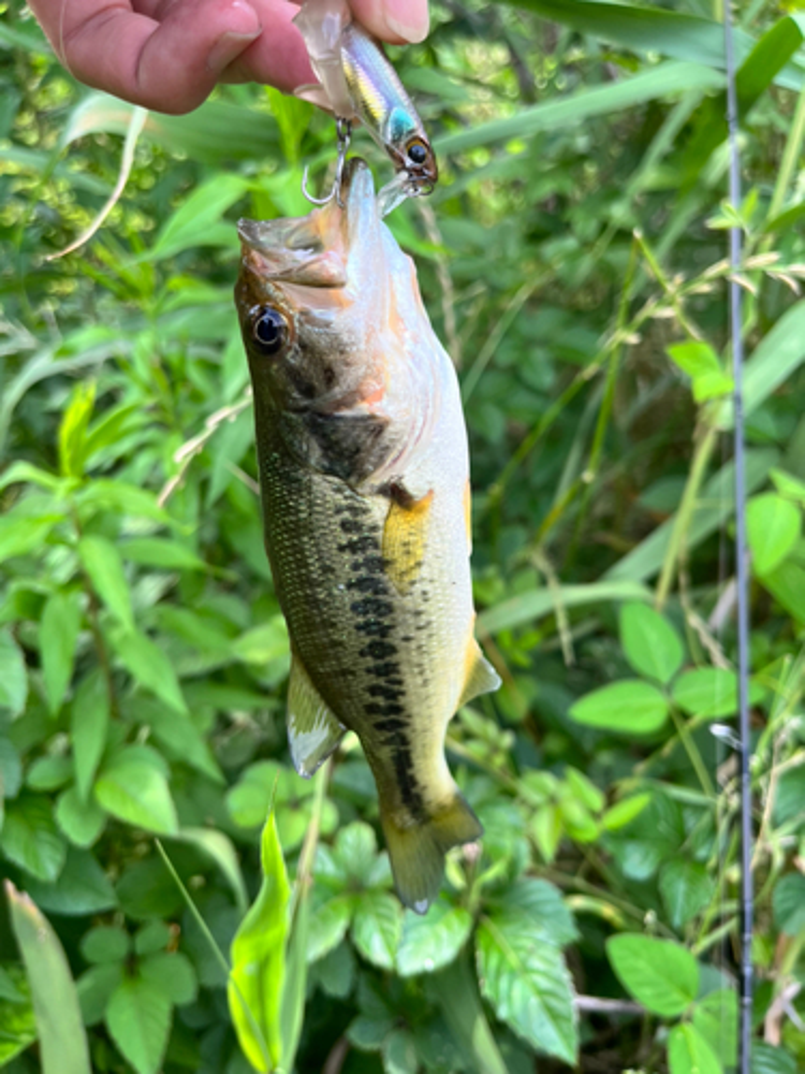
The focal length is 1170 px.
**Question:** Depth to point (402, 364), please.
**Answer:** The depth is 13.5 inches.

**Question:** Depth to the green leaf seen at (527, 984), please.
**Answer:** The depth is 16.5 inches.

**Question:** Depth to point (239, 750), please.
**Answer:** The depth is 21.8 inches.

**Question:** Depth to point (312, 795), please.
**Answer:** The depth is 19.1 inches.

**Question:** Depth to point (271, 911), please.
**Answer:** The depth is 11.5 inches.

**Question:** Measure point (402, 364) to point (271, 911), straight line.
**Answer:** Estimated: 6.2 inches.

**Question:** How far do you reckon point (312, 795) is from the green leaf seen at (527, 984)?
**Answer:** It's about 4.6 inches.

